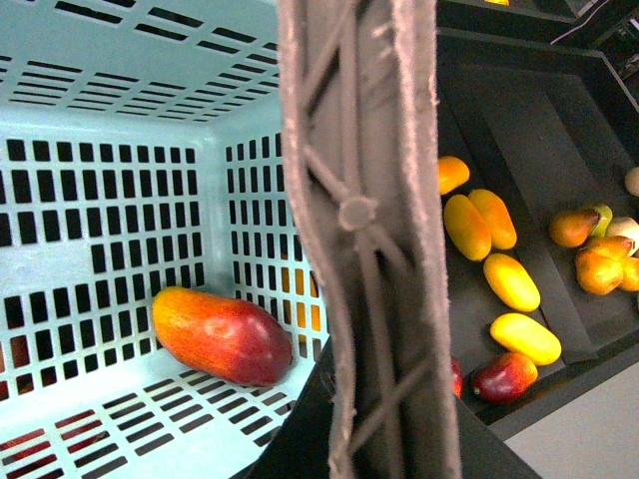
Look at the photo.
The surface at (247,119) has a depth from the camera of 29.7 centimeters.
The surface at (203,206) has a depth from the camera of 33.7 centimeters.
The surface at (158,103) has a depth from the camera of 26.4 centimeters.
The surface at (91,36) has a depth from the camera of 17.6 centimeters.
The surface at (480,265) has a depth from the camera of 67.1 centimeters.
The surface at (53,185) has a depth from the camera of 27.0 centimeters.
